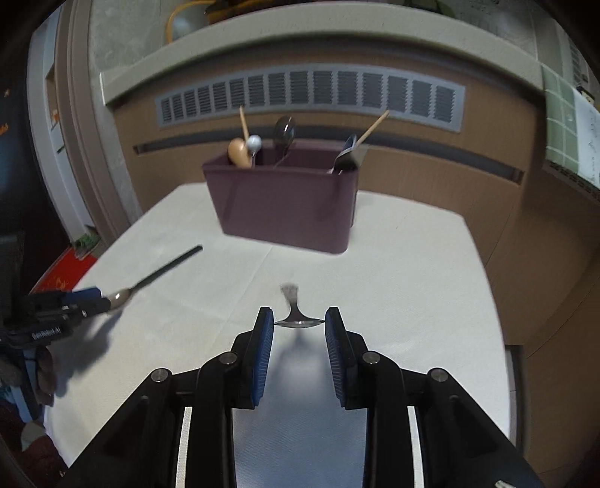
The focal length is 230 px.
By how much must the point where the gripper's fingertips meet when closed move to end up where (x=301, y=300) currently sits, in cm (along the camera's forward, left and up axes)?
(9.6, -0.1, -0.8)

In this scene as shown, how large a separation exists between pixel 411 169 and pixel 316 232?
0.207 metres

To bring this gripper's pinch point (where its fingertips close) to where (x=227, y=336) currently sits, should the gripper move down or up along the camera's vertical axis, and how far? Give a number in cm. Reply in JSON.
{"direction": "down", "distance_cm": 3.8}

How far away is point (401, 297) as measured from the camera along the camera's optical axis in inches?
8.55

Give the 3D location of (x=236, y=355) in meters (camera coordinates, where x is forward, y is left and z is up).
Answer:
(0.078, 0.023, -0.037)

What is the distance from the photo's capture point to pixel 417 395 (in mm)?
61

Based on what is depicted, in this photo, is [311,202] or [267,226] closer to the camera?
[311,202]

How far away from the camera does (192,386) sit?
0.066 metres

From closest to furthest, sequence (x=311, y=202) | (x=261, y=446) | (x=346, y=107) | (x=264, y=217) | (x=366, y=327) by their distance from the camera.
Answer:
(x=261, y=446) < (x=366, y=327) < (x=311, y=202) < (x=264, y=217) < (x=346, y=107)

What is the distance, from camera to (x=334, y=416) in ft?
0.458

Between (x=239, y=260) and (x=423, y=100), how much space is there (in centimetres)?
34.4

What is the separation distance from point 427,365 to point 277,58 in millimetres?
439

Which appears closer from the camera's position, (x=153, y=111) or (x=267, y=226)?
(x=267, y=226)

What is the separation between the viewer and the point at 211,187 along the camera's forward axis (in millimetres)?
262

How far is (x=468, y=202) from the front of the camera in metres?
0.313

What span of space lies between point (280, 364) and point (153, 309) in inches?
6.20

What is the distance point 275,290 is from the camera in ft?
0.773

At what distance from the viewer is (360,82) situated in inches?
10.20

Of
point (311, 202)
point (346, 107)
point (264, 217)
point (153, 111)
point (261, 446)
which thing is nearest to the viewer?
point (261, 446)

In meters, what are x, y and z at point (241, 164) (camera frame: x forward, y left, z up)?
(0.287, 0.078, 0.122)

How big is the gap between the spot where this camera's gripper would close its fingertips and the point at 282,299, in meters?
0.099

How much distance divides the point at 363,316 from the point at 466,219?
297mm

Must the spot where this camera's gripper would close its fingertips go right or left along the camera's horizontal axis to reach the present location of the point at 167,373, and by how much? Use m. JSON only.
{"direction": "left", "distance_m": 0.047}

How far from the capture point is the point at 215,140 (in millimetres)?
399

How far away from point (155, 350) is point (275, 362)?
122 millimetres

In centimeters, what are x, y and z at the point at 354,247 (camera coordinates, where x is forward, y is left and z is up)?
(27.9, -6.8, 0.9)

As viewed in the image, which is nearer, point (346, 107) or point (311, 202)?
point (311, 202)
